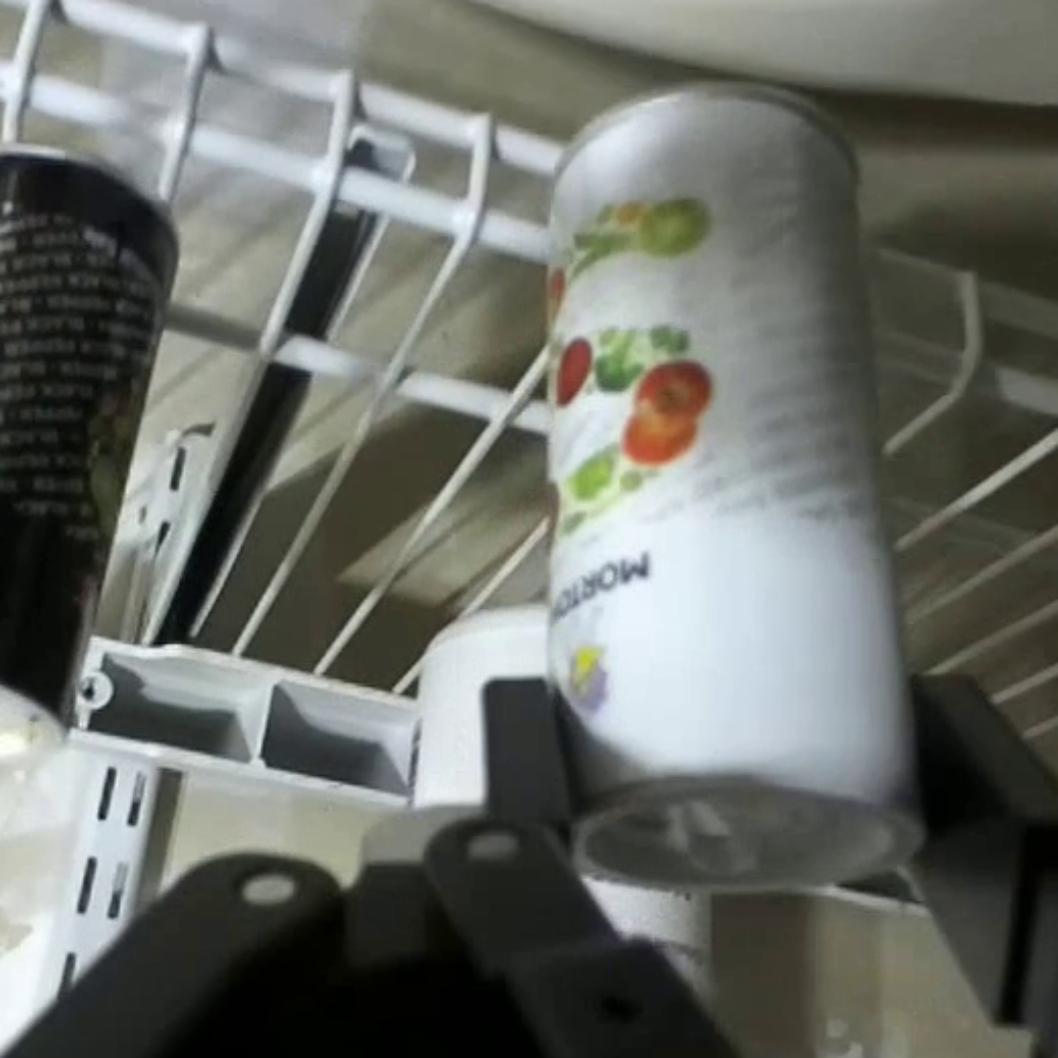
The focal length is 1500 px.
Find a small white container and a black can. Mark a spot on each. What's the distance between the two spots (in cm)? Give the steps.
Small white container: at (724, 433), depth ≈ 16.3 cm
Black can: at (11, 433), depth ≈ 22.4 cm
Offset in the image plane ≈ 9.6 cm
Depth offset = 22.4 - 16.3 = 6.1 cm
Straight-line distance = sqrt(offset in the image plane^2 + depth offset^2) = sqrt(9.6^2 + 6.1^2) = 11.4 cm
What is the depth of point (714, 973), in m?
0.584
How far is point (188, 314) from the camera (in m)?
0.291
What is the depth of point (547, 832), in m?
0.129
